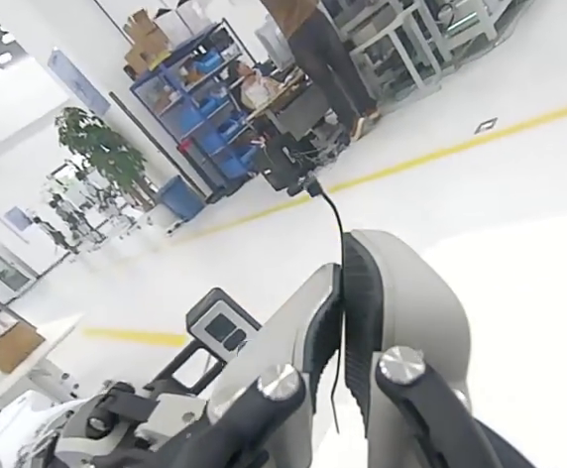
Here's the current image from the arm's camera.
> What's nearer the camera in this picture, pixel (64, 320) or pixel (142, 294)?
pixel (64, 320)
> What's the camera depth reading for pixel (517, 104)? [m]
2.40
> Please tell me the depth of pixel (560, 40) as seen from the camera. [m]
2.71
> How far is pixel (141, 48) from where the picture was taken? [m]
4.93
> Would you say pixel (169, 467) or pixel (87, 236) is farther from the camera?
pixel (87, 236)
